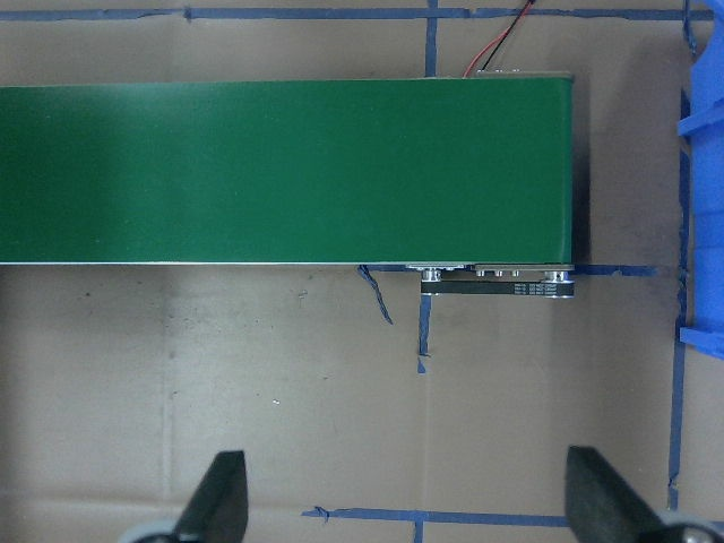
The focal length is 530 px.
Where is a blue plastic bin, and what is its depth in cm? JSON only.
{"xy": [703, 127], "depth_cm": 44.5}
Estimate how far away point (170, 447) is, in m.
0.513
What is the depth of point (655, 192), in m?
0.487
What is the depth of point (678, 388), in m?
0.490
